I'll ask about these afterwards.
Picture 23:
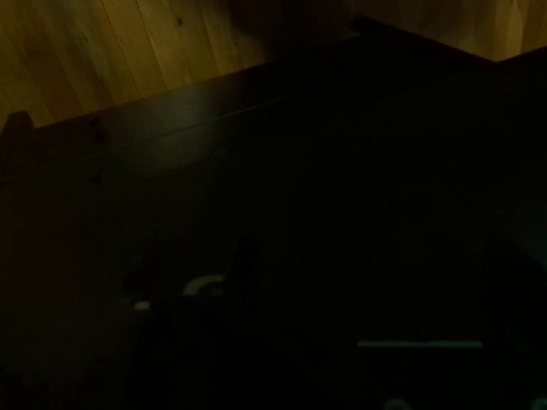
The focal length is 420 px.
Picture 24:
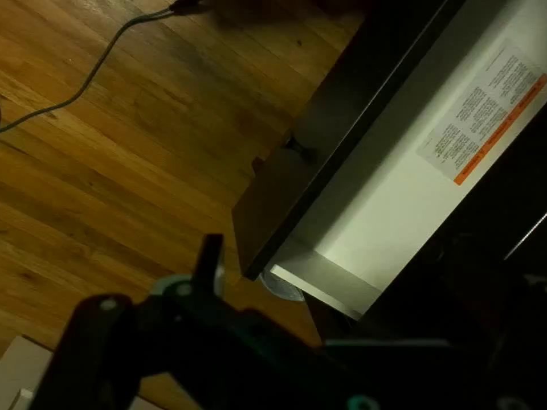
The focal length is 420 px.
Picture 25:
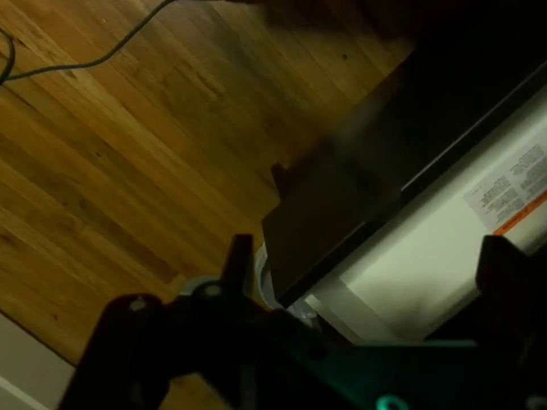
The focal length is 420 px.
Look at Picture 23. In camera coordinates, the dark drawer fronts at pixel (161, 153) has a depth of 26.7 in.
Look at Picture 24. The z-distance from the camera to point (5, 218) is 53.4 in.
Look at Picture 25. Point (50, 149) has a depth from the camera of 50.5 in.
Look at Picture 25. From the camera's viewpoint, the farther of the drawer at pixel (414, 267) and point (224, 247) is point (224, 247).
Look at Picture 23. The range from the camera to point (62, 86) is 36.5 in.
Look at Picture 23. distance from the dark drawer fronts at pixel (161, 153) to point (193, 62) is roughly 15.9 in
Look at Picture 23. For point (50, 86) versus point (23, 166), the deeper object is point (50, 86).
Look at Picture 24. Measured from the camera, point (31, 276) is 57.0 in away.
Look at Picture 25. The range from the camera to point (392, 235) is 24.8 in.
